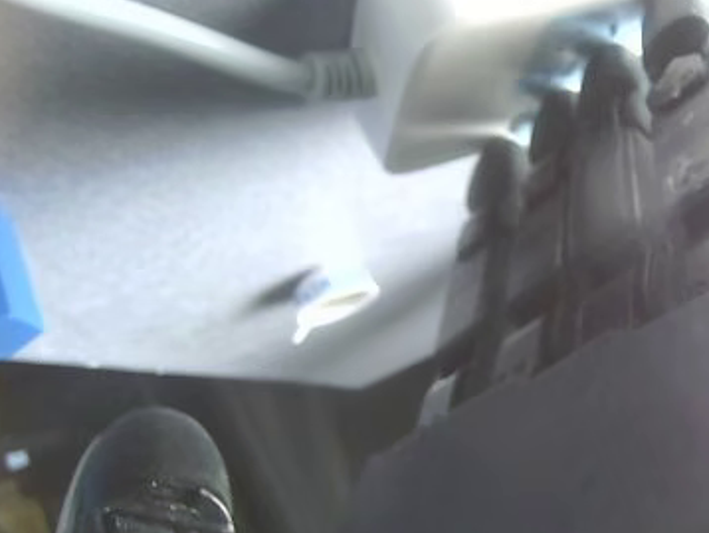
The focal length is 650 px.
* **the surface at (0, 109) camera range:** 0.165 metres
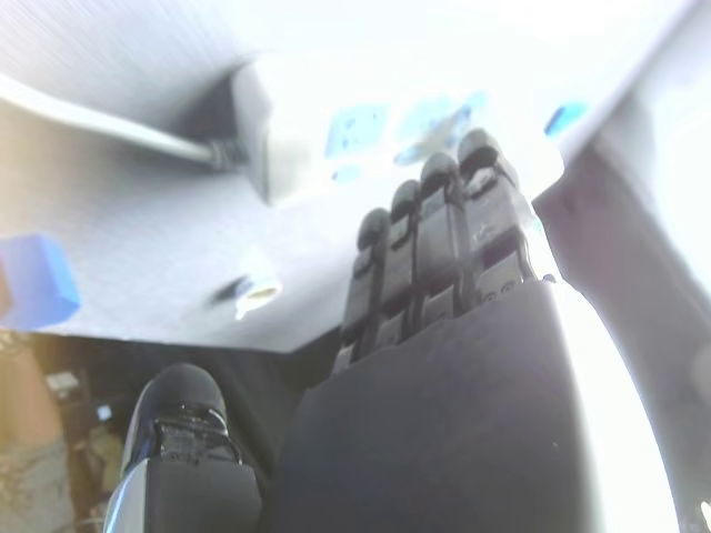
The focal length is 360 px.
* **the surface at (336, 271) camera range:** 0.459 metres
